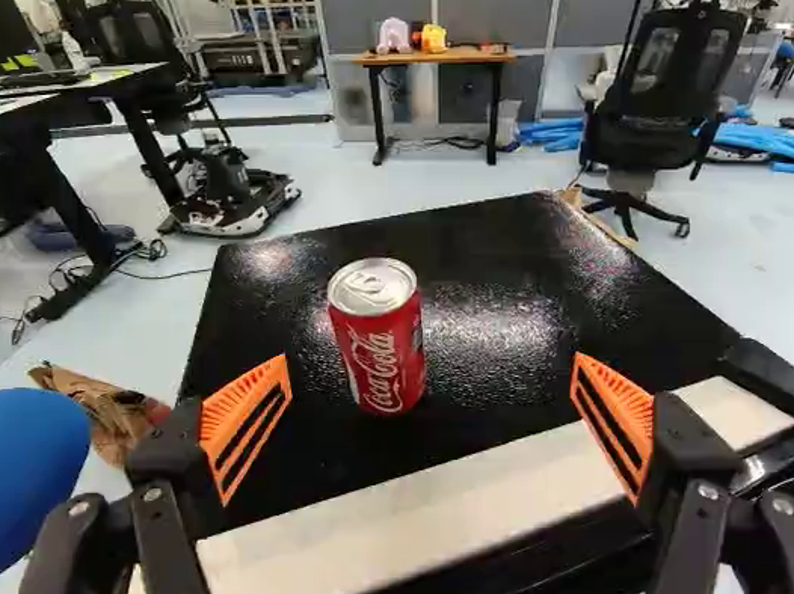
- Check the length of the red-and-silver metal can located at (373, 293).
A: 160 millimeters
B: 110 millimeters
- B: 110 millimeters
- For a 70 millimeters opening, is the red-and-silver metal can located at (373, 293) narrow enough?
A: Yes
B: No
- A: Yes
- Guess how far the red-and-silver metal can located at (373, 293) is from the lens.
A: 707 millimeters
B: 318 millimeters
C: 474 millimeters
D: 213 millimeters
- D: 213 millimeters
